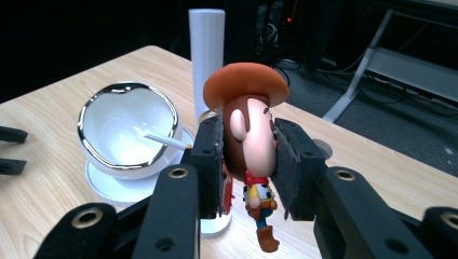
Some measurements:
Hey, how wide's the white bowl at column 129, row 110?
Close to 12.8 cm.
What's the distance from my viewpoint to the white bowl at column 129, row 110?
Estimated at 35.0 cm.
